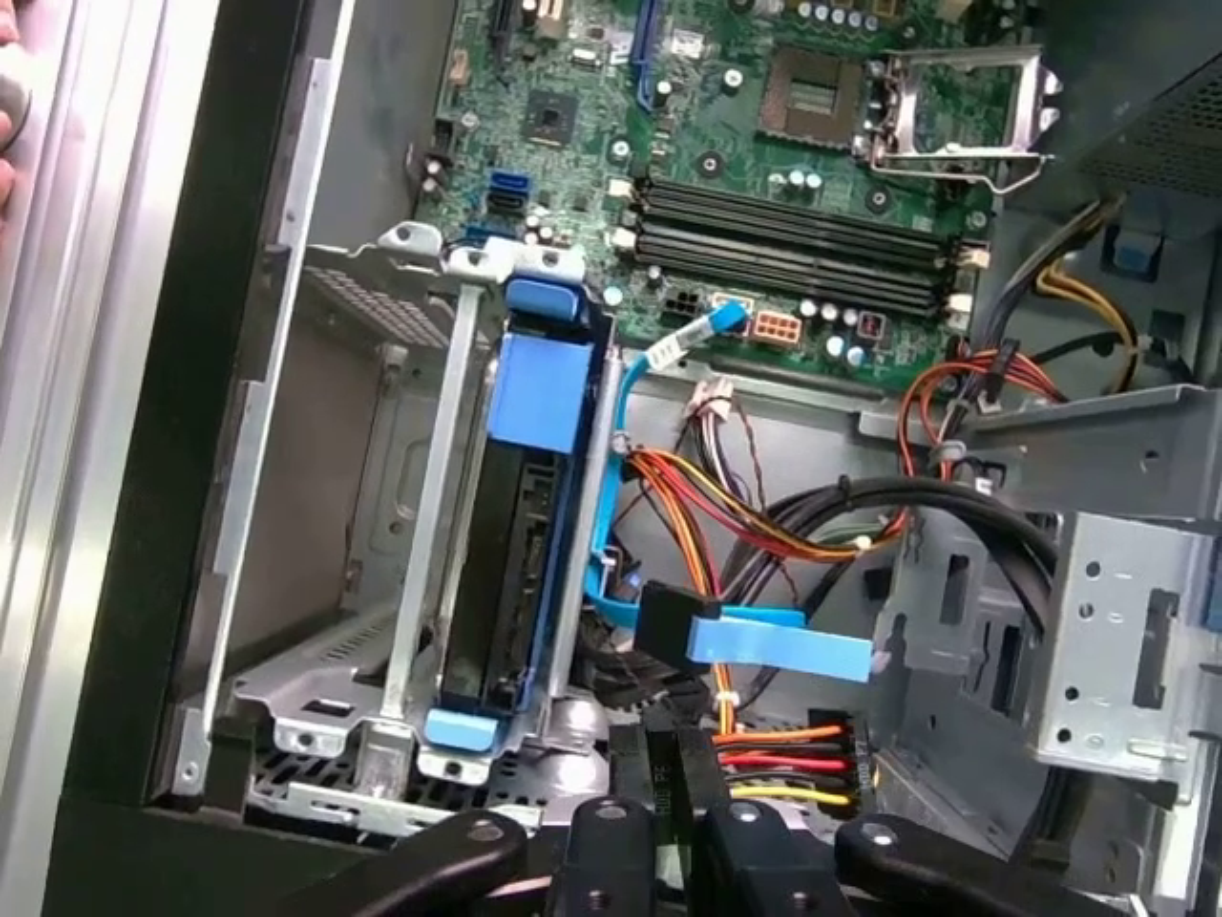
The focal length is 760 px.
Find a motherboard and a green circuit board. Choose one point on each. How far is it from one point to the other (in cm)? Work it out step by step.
Motherboard: at (676, 138), depth: about 32.5 cm
Green circuit board: at (541, 106), depth: about 32.4 cm
Gap in the image plane: about 6.0 cm
Depth gap = 32.5 - 32.4 = 0.1 cm
Total distance = sqrt(gap in the image plane^2 + depth gap^2) = sqrt(6.0^2 + 0.1^2) = 6.0 cm
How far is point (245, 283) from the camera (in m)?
0.166
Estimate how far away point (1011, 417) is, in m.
0.268
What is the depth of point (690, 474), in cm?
27.7
